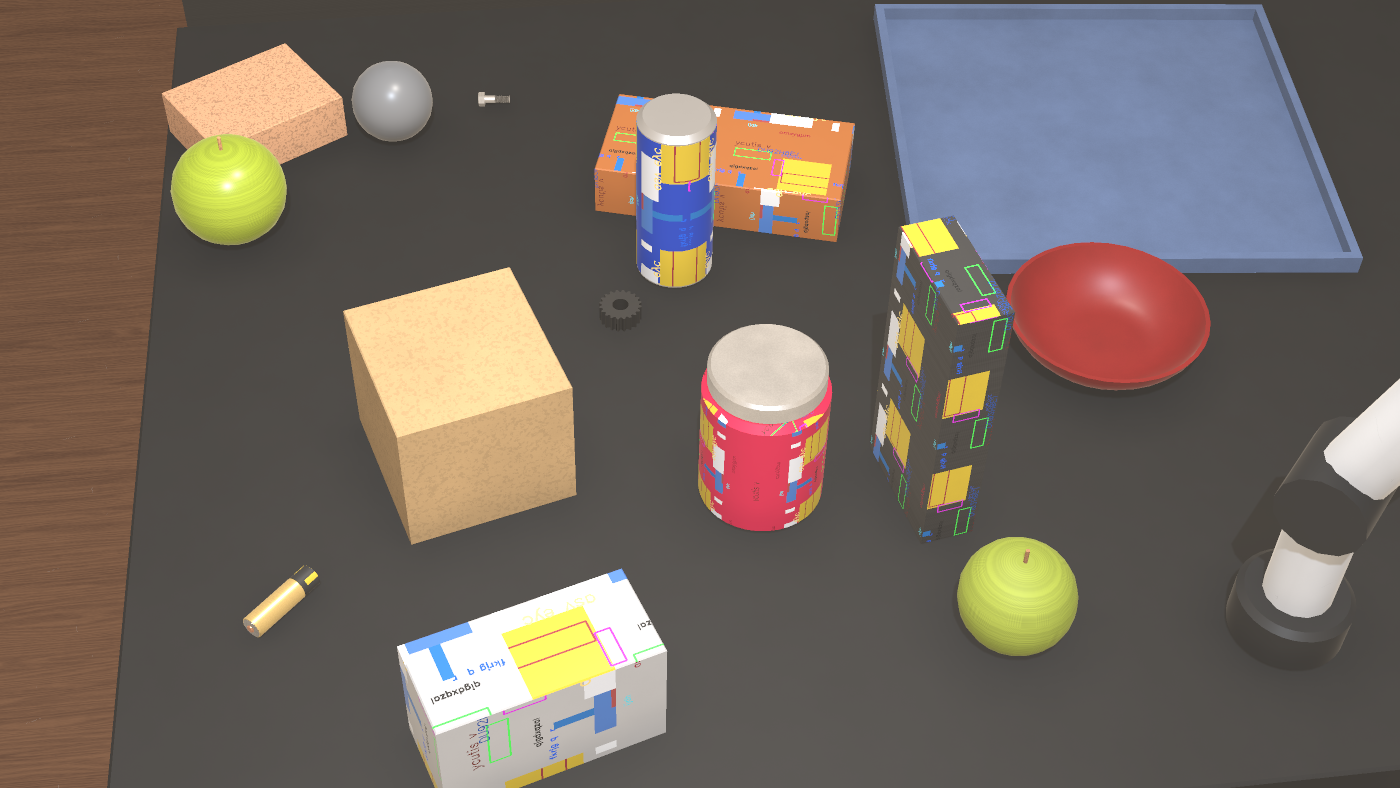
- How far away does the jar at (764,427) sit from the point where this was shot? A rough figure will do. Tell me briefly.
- I'd estimate 111 cm.
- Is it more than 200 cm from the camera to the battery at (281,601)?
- Nope
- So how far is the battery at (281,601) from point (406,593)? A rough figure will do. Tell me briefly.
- They're about 7 cm apart.
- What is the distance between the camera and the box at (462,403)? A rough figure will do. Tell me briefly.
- It's roughly 112 cm from the lens.
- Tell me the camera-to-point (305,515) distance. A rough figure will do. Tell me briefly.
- It's roughly 118 cm from the lens.
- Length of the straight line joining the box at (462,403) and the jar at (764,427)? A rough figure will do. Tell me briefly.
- roughly 18 cm
